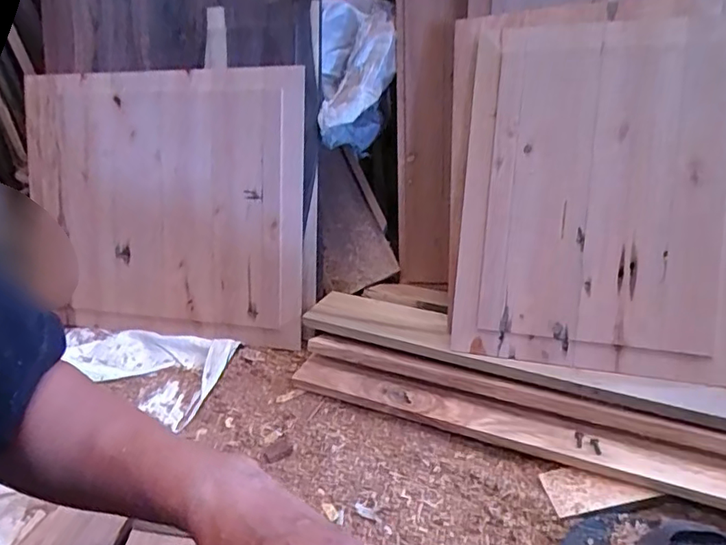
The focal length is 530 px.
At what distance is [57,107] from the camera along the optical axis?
1168 millimetres

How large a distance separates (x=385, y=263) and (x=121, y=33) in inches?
30.14

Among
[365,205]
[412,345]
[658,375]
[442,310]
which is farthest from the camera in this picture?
[365,205]

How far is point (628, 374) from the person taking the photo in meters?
0.801

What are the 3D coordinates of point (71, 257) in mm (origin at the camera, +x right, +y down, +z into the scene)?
(-651, -33, 1188)

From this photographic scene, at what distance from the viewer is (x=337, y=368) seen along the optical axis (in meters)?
0.974

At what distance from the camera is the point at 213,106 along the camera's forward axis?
41.06 inches

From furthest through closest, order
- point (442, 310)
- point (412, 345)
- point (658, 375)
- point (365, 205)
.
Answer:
point (365, 205) → point (442, 310) → point (412, 345) → point (658, 375)

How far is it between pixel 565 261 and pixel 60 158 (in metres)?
1.063

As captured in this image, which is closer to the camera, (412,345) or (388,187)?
(412,345)

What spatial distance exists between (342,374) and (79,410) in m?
0.624

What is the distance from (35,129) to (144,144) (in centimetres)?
29.9

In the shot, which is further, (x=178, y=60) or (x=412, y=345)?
(x=178, y=60)

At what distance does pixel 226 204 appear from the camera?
3.463 feet

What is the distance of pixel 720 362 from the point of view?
2.538 ft

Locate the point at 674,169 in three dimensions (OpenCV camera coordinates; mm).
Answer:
(499, -166, 855)

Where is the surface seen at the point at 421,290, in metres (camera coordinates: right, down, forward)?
(0.126, 0.038, 1.146)

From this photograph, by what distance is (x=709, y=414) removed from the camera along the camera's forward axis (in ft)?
2.414

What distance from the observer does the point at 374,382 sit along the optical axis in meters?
0.936

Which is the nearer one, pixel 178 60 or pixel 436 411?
pixel 436 411

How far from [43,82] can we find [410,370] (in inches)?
39.79

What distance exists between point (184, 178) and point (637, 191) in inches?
32.62

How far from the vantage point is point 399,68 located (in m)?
1.120
